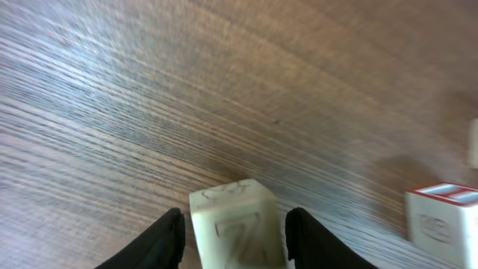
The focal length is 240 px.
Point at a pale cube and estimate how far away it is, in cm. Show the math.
Location: (234, 206)
Endpoints: (195, 234), (277, 221)
Apparent span = √((277 - 195)² + (234 - 221)²) = 83 px
Real span ≈ 2.9 cm
Depth = focal length · real span / apparent span = 240 · 2.9 / 83 = 8.4 cm
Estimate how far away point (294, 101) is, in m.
0.121
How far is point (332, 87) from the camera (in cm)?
12.6
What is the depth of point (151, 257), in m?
0.063
